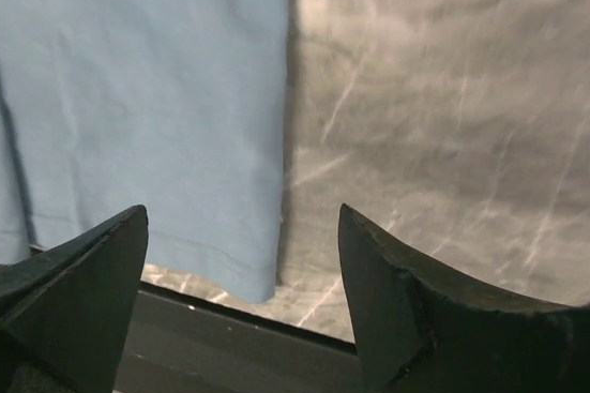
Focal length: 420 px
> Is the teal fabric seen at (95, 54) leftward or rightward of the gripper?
left
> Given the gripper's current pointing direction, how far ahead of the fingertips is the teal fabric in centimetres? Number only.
9
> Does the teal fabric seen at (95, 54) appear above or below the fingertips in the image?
above
